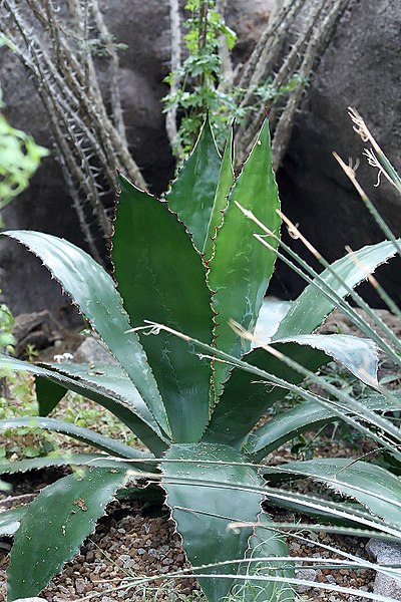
So how far away from us is the green leaf with white stripe near [243, 253] in this picture? Report lengths in meters. Answer in JSON.
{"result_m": 2.07}
How far do you reckon the green leaf with white stripe near [243, 253] is from the gray rock near [93, 353]? Report lengths in meters. Answer in JSON.
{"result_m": 0.95}
What depth does the camera see the gray rock near [93, 353] at? Report lengths in meters. Answer in JSON.
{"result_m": 2.93}
